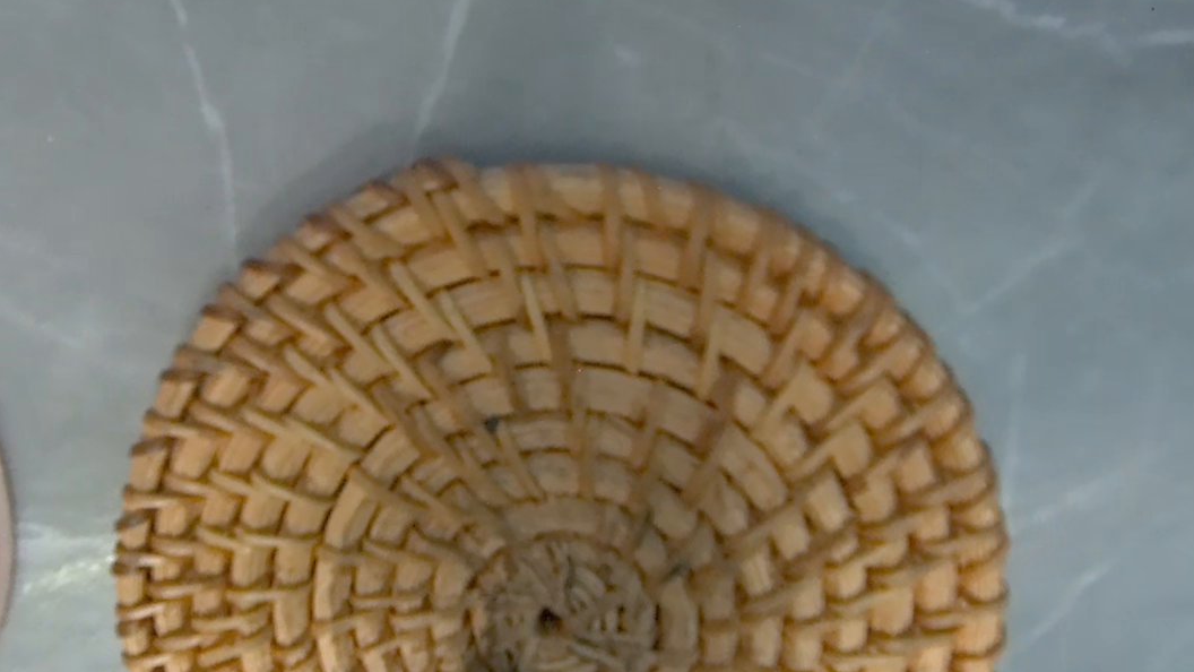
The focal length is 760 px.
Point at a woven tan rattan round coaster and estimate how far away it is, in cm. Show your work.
Pixel: (550, 427)
Edges: (126, 506), (1002, 624)
Size in the image = sqrt((1002 - 126)^2 + (624 - 506)^2) = 884 px
Actual size ≈ 10.4 cm
Depth = focal length * actual size / size in the image = 760 * 10.4 / 884 = 8.9 cm
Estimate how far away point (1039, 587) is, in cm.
9.5
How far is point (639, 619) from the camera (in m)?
0.091
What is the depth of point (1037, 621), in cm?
9.6
